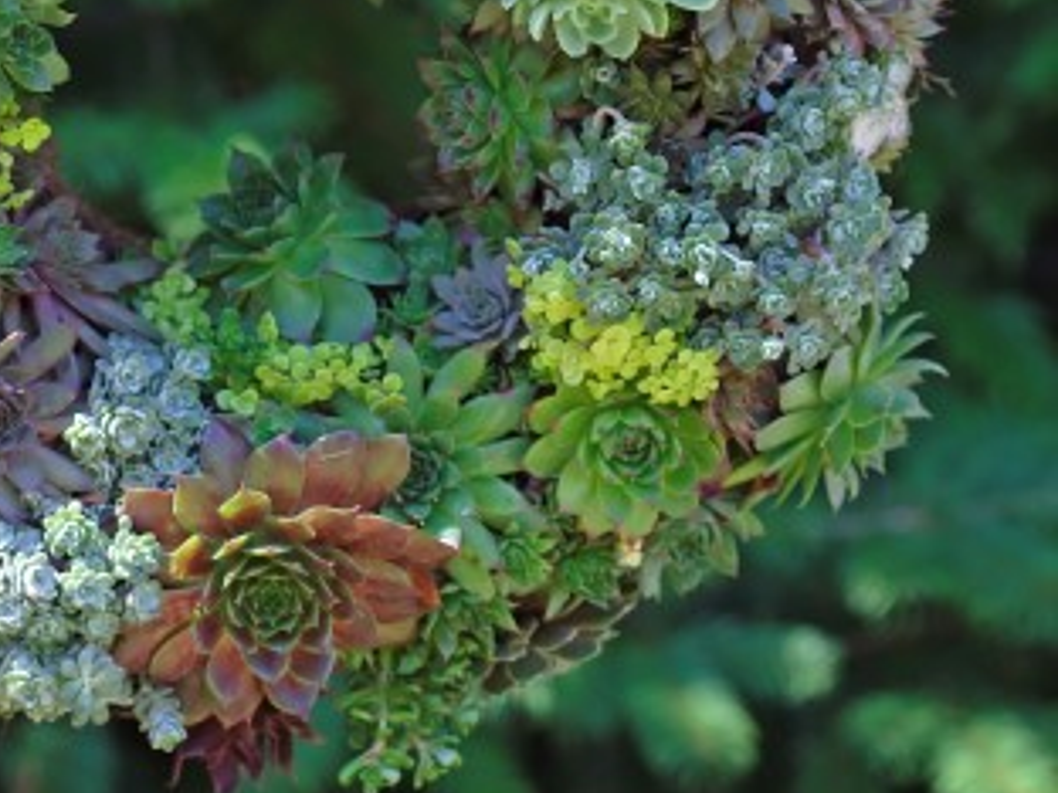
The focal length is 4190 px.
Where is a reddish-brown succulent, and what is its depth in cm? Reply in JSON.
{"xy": [276, 577], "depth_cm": 102.9}
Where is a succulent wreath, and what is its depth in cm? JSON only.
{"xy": [303, 323], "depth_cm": 106.8}
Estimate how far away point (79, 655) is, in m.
1.031
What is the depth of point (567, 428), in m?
1.051
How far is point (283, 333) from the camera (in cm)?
106.9
